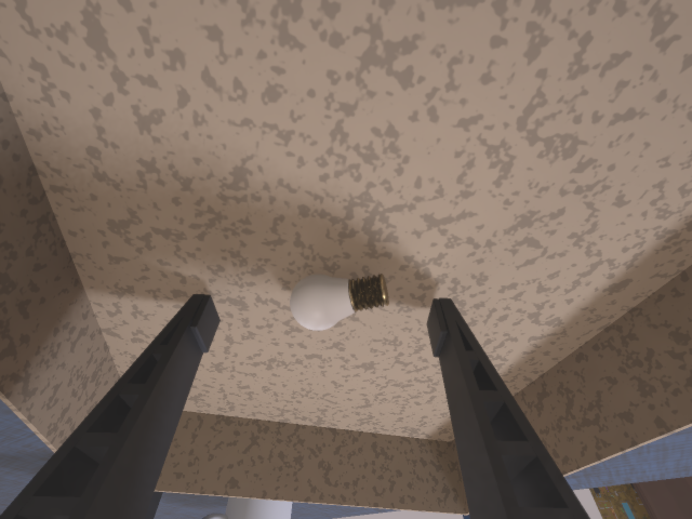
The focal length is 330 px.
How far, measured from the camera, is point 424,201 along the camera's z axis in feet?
0.334

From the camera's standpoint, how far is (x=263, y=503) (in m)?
0.334

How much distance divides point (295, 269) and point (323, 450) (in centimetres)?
15.1

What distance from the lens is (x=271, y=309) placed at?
5.46 inches

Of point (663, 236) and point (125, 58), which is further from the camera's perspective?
point (663, 236)

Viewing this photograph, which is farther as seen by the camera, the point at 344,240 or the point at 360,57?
the point at 344,240

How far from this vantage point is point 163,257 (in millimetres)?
119

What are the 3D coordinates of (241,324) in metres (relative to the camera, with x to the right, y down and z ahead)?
(-0.047, 0.029, 0.146)

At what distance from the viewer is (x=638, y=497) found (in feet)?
4.784

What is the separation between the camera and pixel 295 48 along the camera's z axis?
0.075m

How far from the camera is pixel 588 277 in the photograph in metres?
0.123

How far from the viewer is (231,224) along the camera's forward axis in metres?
0.109

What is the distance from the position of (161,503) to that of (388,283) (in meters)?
0.462

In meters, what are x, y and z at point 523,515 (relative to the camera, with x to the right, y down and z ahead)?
(0.037, 0.054, 0.069)

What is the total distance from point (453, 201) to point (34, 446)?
370mm

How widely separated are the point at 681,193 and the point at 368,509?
46.0cm

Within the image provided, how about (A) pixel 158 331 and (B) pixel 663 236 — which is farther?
(A) pixel 158 331
